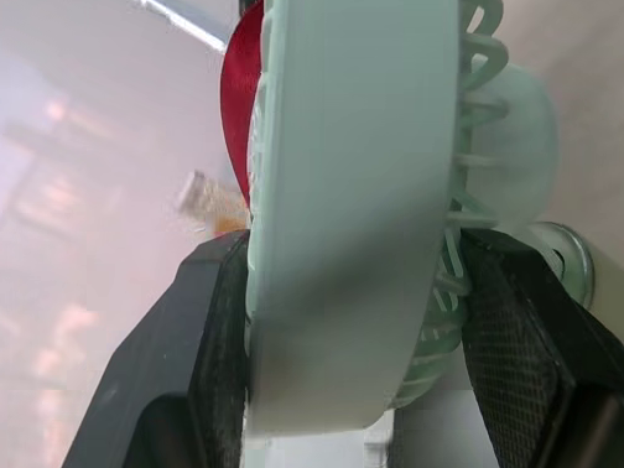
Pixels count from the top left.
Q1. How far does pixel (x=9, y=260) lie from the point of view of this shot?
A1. 74.3 centimetres.

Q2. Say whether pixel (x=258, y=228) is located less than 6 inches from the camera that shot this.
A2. Yes.

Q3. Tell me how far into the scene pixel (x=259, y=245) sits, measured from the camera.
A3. 6.8 centimetres.

